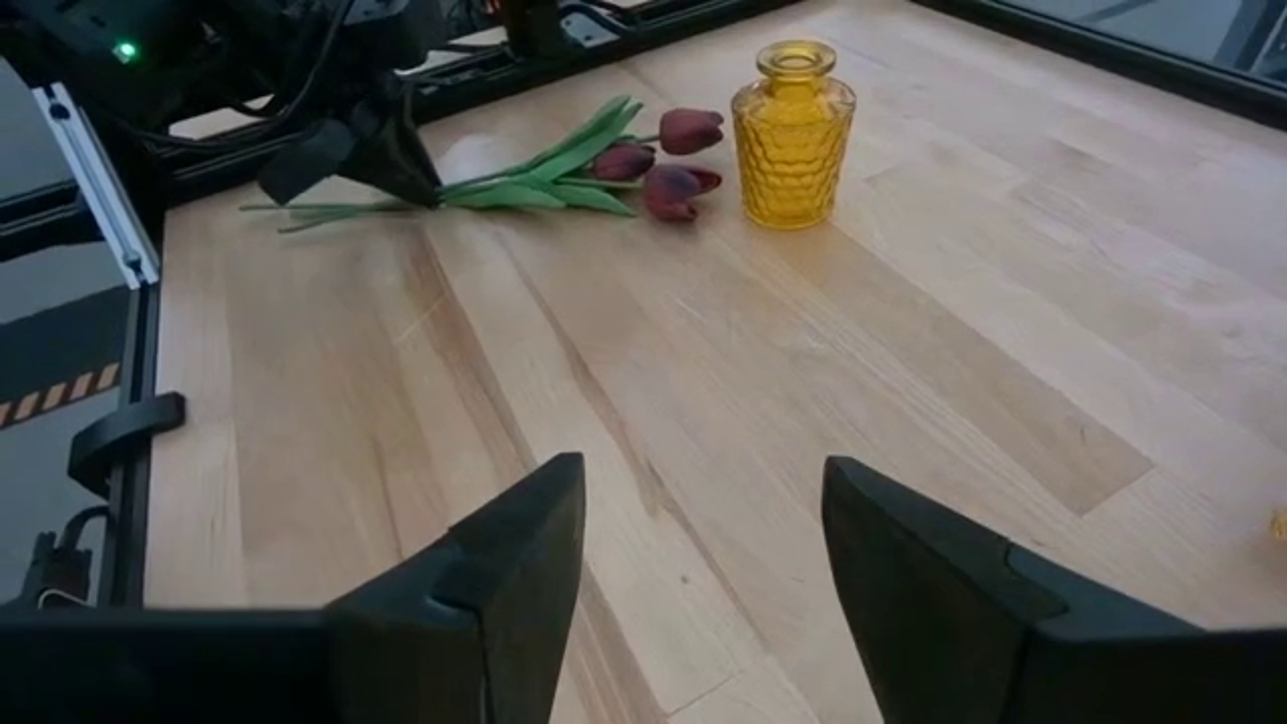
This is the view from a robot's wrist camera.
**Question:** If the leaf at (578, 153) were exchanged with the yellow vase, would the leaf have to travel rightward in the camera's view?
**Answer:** Yes

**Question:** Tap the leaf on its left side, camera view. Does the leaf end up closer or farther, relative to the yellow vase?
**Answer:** Closer

